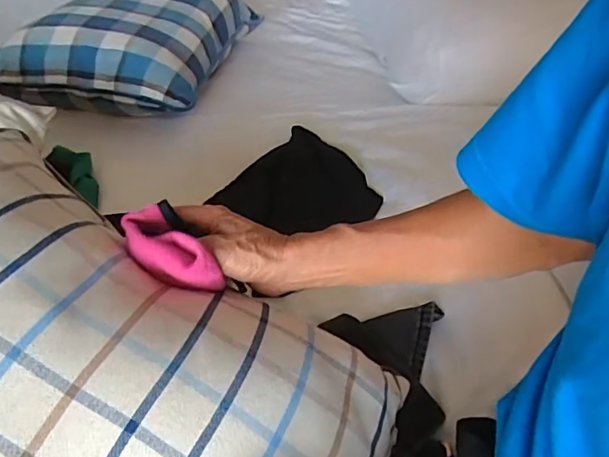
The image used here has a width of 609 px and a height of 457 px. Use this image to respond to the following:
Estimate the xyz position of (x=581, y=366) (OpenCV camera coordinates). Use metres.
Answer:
(0.124, 0.063, 0.232)

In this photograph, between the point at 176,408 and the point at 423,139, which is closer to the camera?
the point at 176,408

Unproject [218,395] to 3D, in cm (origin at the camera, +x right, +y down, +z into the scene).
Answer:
(-5.6, 10.8, 30.9)

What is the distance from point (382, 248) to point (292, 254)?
73 mm

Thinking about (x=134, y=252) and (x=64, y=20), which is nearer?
(x=134, y=252)

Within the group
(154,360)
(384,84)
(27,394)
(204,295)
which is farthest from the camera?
(384,84)

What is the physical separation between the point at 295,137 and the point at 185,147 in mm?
179

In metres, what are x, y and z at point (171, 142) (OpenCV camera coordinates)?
(-0.217, -0.138, 0.808)

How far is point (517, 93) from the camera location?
0.31 meters

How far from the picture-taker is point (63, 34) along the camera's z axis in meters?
0.78

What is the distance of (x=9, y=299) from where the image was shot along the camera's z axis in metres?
0.29

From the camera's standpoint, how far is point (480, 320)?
55.2 cm

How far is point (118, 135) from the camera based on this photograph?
79.3 centimetres

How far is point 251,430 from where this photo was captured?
1.008 ft

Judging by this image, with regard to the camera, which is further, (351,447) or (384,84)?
(384,84)

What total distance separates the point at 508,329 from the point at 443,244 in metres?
0.20

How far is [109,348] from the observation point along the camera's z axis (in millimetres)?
298

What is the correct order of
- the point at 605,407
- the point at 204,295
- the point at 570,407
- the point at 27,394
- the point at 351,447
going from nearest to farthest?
1. the point at 605,407
2. the point at 570,407
3. the point at 27,394
4. the point at 351,447
5. the point at 204,295

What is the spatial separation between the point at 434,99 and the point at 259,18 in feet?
1.43

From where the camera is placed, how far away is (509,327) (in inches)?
21.27

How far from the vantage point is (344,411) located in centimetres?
35.2

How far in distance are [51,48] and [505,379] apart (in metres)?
0.78

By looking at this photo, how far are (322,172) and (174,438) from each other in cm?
51.9
